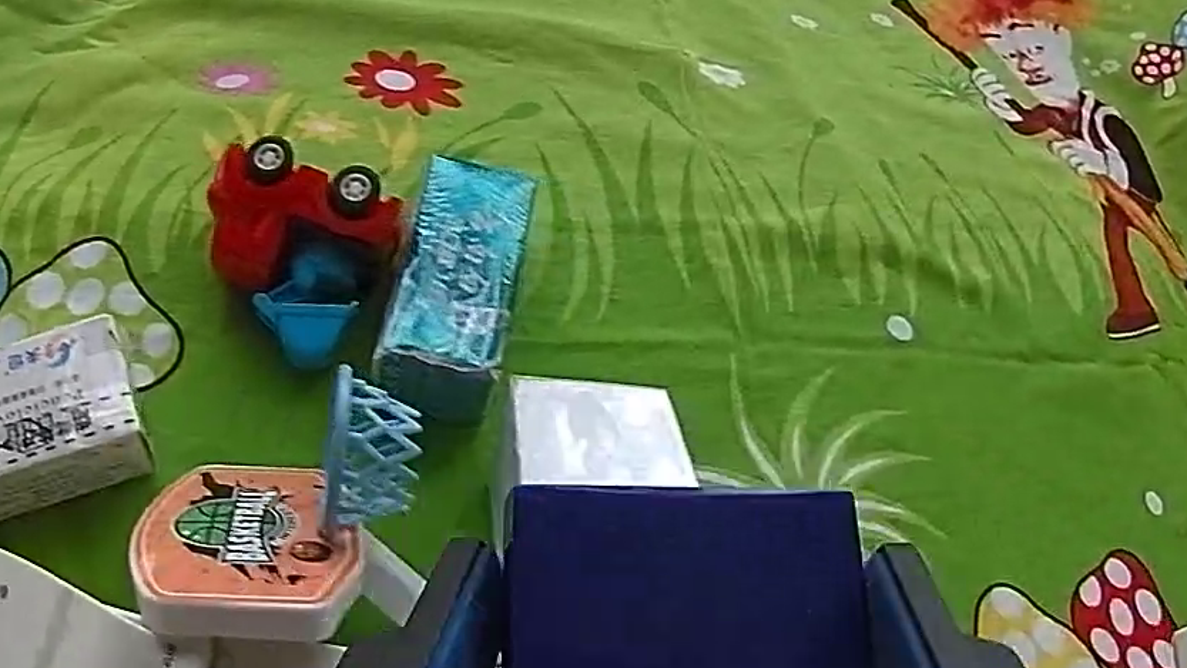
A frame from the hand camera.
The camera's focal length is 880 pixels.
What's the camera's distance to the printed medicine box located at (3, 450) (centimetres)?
14.8
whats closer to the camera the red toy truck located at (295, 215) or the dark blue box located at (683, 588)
dark blue box
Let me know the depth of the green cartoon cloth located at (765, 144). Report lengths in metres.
0.324
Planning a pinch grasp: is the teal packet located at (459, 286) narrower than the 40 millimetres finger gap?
yes
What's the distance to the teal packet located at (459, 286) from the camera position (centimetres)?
21.1
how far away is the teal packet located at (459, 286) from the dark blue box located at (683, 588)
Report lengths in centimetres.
12.5
